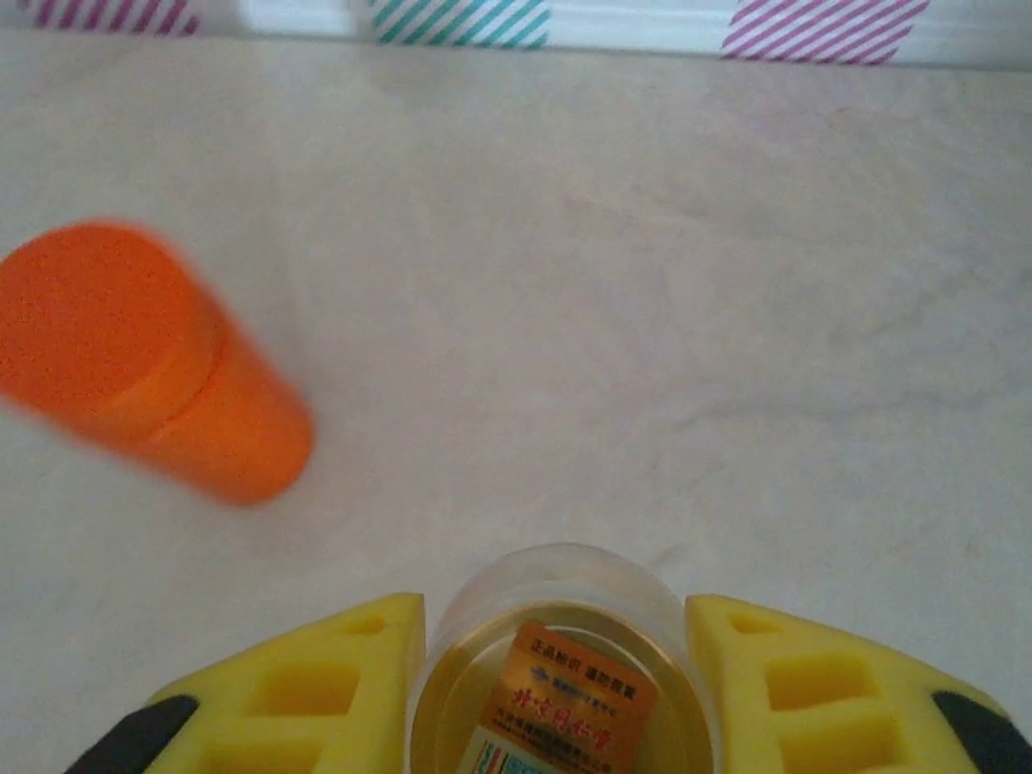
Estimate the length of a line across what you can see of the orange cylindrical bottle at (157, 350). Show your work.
Physical size ≈ 4.6 cm
Edge pixels: (113, 451), (191, 277)
Size in the image = √((191 − 113)² + (451 − 277)²) = 191 px
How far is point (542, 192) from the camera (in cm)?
28.8
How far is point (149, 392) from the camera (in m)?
0.14
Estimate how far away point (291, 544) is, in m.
0.23
